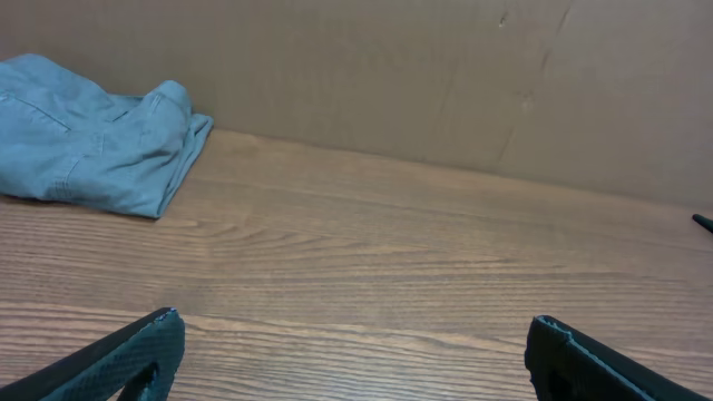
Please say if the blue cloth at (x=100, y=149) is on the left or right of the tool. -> Looks like left.
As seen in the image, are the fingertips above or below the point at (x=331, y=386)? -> The fingertips appear above the point at (x=331, y=386) in the image.
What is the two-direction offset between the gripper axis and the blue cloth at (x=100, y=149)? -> Shift 26.8 cm to the left and 4.4 cm down.
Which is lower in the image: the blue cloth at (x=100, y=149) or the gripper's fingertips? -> In the image, the gripper's fingertips appear lower than the blue cloth at (x=100, y=149).
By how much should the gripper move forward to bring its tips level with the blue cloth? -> Roughly 28.8 cm.
